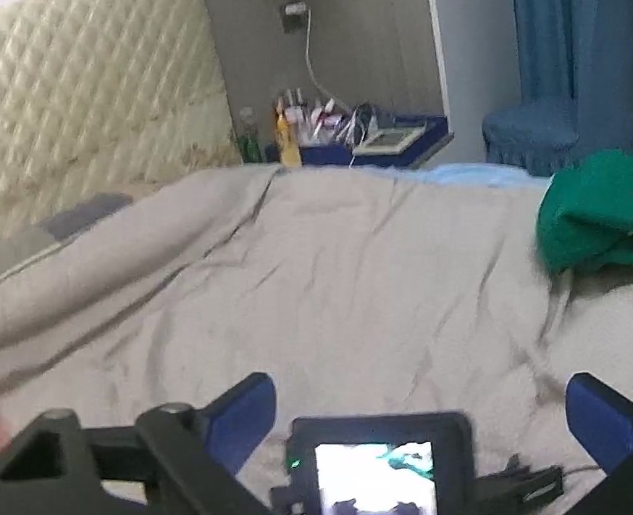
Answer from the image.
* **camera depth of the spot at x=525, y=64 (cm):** 215.5
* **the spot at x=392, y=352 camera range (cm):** 55.9
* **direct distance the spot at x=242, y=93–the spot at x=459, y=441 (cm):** 148.1
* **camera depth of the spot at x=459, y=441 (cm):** 25.1
